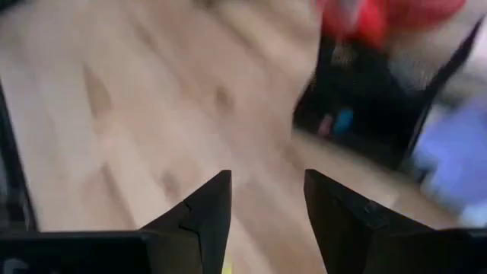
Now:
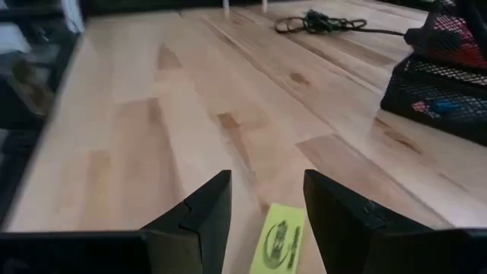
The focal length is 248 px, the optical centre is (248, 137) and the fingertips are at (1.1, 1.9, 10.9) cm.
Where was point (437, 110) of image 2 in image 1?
[340, 122]
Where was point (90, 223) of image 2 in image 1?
out of view
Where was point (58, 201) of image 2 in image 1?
out of view
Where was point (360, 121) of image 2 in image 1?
[273, 156]
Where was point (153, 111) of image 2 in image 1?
[109, 183]
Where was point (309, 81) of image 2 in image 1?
[232, 99]
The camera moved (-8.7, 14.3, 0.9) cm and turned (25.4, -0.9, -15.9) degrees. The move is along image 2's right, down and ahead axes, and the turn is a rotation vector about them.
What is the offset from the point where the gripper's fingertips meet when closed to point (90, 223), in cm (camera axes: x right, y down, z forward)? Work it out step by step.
In image 1: out of view, so can't triangulate
Estimated depth ≈ 13.6 cm
Right of the camera ≈ -8.8 cm
Down from the camera ≈ 4.8 cm
From the fingertips = (right, down, depth) − fingertips = (-8.8, 4.8, 13.6) − (1.1, 1.9, 10.9) = (-9.9, 2.9, 2.7) cm
Would closing now pinch that exact spot? no
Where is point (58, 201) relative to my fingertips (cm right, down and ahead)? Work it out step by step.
In image 1: out of view, so can't triangulate
Estimated depth ≈ 14.8 cm
Right of the camera ≈ -11.5 cm
Down from the camera ≈ 3.9 cm
From the fingertips = (right, down, depth) − fingertips = (-11.5, 3.9, 14.8) − (1.1, 1.9, 10.9) = (-12.6, 2.0, 3.9) cm
Would closing now pinch that exact spot? no
